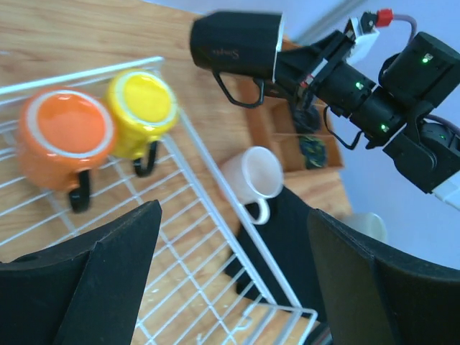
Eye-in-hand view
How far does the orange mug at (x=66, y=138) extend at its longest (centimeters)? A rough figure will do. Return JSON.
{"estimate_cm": 11}
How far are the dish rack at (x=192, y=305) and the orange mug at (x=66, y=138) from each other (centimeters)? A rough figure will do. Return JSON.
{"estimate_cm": 30}
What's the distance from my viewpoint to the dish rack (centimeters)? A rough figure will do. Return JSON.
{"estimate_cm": 42}
